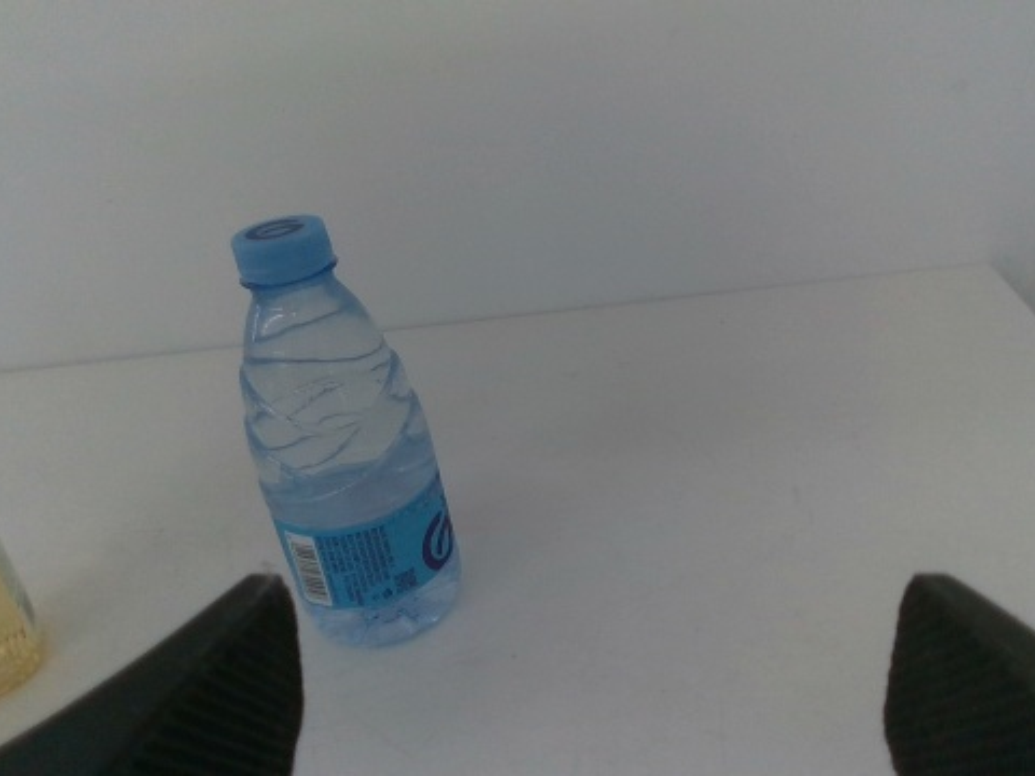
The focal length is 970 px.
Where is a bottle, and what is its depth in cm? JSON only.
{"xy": [339, 440], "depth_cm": 34.1}
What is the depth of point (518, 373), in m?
0.577
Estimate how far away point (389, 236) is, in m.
0.632
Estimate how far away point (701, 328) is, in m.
0.601
